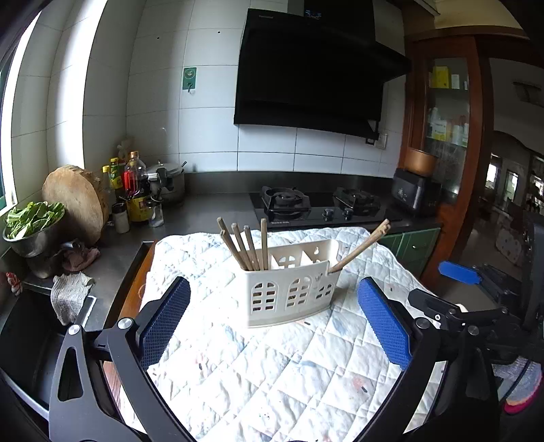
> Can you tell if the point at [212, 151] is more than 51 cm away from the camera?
yep
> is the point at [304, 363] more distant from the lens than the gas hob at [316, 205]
nope
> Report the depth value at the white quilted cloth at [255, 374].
26.6 cm
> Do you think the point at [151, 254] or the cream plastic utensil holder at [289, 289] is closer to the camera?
the cream plastic utensil holder at [289, 289]
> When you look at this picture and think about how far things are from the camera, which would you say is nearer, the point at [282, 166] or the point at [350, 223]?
the point at [350, 223]
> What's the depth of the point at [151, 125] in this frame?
90.4 cm
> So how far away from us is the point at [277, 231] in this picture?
77.7 cm
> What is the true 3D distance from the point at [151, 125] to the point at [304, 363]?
120.1 cm
